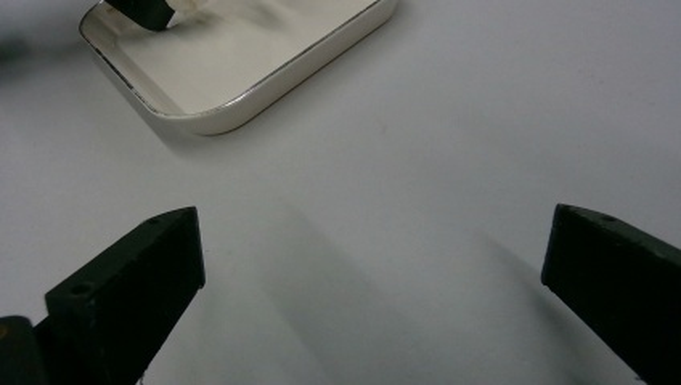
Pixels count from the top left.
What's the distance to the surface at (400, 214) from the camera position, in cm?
About 12.3cm.
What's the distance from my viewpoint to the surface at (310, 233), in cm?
About 12.4cm.
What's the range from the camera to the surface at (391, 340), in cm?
About 10.1cm.
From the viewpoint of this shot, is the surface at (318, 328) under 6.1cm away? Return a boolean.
False
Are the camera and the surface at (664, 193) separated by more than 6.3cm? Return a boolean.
True
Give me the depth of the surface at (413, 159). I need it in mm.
About 135mm.
